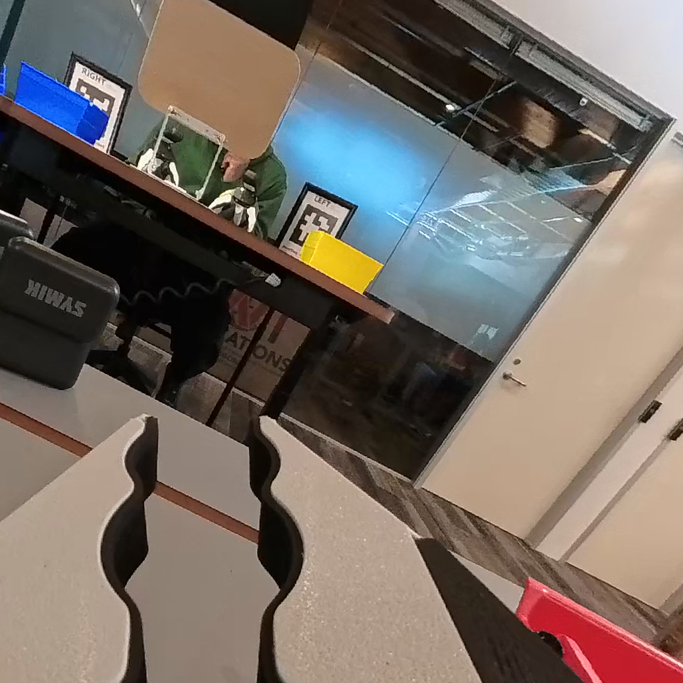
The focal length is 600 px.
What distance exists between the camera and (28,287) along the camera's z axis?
14.01 inches

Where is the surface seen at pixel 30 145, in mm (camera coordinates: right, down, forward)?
(-773, -475, 1463)

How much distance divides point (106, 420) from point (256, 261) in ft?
4.490

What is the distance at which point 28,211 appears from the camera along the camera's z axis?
11.794 feet

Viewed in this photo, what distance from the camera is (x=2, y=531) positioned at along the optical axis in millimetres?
82

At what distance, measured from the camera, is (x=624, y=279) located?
13.719 feet

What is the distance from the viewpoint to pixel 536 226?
4.064 m

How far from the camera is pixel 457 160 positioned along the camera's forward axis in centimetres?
391.8

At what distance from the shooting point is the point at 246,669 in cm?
23.0

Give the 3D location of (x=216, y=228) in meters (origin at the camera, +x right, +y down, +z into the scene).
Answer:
(-0.324, -0.268, 1.528)

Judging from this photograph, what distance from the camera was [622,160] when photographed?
4.082 meters

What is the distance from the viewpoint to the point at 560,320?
4.161 metres

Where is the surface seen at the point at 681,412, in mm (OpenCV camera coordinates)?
(2046, 520, 4329)
